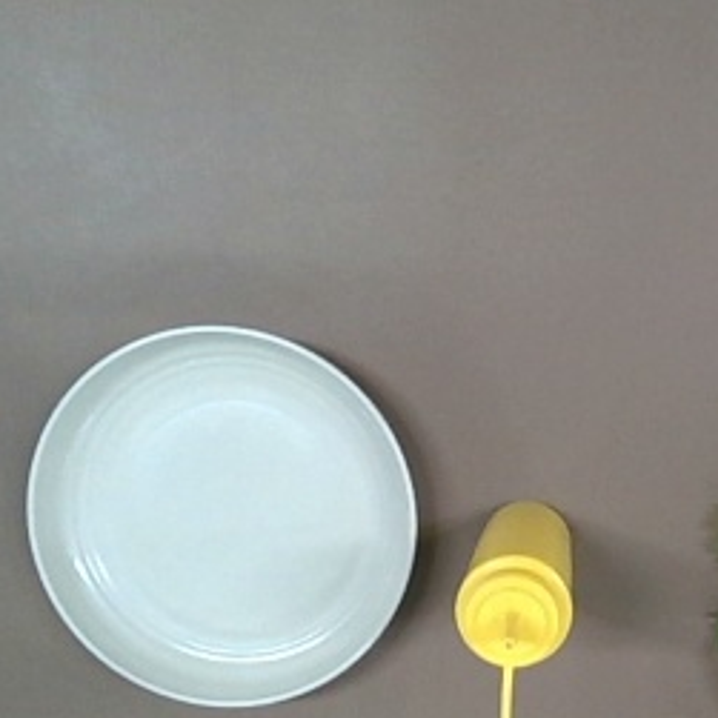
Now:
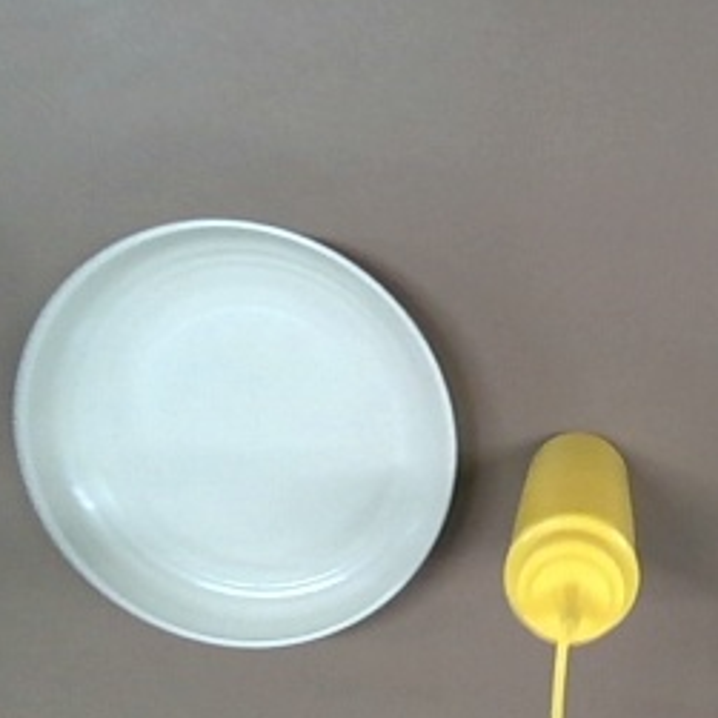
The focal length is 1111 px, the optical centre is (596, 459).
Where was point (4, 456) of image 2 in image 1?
[14, 543]
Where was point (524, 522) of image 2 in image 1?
[473, 567]
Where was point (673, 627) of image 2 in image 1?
[619, 676]
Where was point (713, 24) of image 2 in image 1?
[624, 148]
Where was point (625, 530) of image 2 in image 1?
[561, 572]
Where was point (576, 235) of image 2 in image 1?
[516, 329]
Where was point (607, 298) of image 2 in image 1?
[546, 383]
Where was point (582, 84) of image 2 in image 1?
[516, 202]
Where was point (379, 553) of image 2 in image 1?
[351, 617]
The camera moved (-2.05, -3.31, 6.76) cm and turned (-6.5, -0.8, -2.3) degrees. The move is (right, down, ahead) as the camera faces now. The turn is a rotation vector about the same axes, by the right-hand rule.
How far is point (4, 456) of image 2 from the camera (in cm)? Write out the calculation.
Match in image 1: (14, 543)
Lens distortion: small
Corrected for the turn = (14, 543) rotated by (6.5, 0.8, 2.3) degrees = (34, 394)
Disparity in y = 394 − 456 = -62 px
Pixels from centre = 394 − 459 = -65 px
Depth = (focal length × move down − pixels from centre × move ahead) / disparity = (1111 × (-3.31) − (-65) × 6.76) / (-62) = (-3677.41 − (-439.4)) / (-62) = -3238.01 / (-62) = 52.2 cm
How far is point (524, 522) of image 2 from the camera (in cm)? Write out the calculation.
Match in image 1: (473, 567)
Lens distortion: small
Corrected for the turn = (473, 567) rotated by (6.5, 0.8, 2.3) degrees = (488, 436)
Disparity in y = 436 − 522 = -86 px
Pixels from centre = 436 − 459 = -23 px
Depth = (focal length × move down − pixels from centre × move ahead) / disparity = (1111 × (-3.31) − (-23) × 6.76) / (-86) = (-3677.41 − (-155.48)) / (-86) = -3521.93 / (-86) = 41.0 cm
